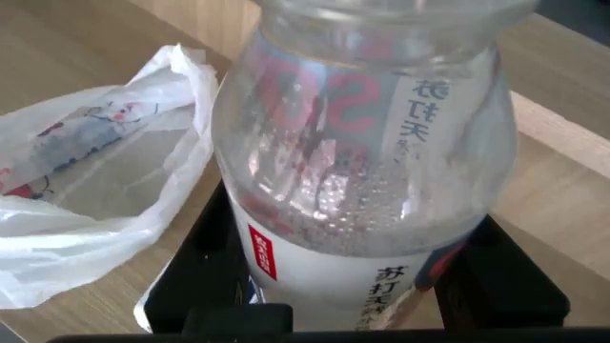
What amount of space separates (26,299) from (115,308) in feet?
0.25

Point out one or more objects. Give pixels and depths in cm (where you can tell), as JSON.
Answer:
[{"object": "bag", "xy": [86, 181], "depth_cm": 36.5}, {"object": "bottle", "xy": [372, 162]}]

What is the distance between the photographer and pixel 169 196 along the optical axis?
313 millimetres

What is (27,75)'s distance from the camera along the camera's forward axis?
17.45 inches

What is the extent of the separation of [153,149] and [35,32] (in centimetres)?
31.8

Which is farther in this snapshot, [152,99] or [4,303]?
[152,99]

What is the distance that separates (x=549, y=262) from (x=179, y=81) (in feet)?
1.87

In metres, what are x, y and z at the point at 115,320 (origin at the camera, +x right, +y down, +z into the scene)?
(-0.188, 0.151, 0.304)

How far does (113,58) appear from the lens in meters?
0.50

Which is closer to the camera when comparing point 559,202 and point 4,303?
point 4,303

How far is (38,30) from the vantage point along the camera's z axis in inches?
19.59

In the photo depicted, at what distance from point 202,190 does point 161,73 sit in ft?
0.53

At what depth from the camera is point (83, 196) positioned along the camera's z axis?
35.5 cm

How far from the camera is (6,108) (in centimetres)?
40.7

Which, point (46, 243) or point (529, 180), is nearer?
point (46, 243)

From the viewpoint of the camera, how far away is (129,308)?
1.025 feet

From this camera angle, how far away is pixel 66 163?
1.195ft

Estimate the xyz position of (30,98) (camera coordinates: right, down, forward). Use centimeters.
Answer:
(-38.2, -10.0, 42.3)
